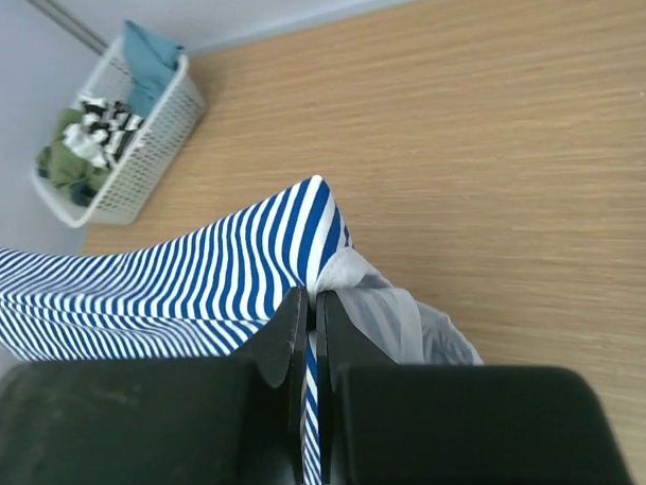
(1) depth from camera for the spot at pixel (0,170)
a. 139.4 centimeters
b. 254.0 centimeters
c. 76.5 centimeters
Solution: c.
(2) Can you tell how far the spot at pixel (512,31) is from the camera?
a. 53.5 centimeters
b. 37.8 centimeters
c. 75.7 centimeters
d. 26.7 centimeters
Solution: a.
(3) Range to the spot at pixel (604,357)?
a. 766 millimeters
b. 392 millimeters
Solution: b.
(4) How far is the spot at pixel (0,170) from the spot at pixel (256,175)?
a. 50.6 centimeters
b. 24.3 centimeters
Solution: a.
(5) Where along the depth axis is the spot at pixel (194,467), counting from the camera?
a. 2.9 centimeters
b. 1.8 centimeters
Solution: a.
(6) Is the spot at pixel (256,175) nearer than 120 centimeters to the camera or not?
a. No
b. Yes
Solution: b.
